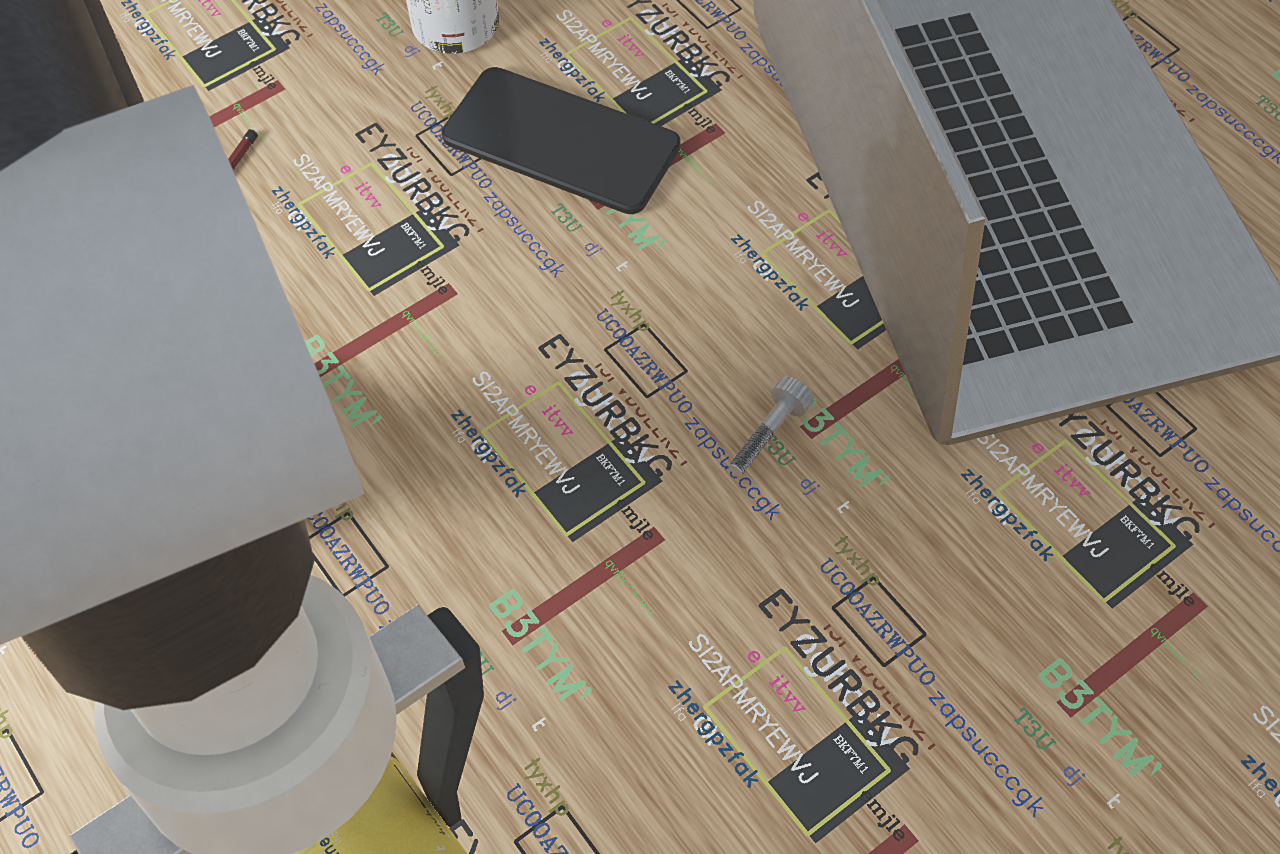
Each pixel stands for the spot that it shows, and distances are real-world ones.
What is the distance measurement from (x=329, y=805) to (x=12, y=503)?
0.151m

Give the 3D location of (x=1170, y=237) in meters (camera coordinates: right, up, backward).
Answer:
(0.328, 0.117, -0.935)

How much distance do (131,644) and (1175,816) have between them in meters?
0.618

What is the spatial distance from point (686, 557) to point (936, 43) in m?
0.411

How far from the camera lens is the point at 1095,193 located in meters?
0.953

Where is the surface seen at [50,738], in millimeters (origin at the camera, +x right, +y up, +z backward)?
(-312, -165, -800)

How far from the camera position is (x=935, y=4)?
1.036 meters

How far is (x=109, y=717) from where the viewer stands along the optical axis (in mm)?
373

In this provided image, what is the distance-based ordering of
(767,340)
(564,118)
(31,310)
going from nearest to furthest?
(31,310)
(767,340)
(564,118)

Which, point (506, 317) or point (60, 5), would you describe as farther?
point (506, 317)

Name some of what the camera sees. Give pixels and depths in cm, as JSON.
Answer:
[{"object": "phone", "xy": [562, 140], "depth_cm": 98.6}, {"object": "bolt", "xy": [786, 404], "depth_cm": 87.5}]

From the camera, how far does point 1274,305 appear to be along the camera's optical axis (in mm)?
909

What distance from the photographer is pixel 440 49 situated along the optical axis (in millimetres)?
1027

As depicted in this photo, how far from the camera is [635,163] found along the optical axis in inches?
38.42

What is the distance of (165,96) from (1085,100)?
0.821 m

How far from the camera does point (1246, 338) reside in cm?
89.8

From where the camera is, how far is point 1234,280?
91.9 centimetres

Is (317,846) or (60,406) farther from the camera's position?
(317,846)
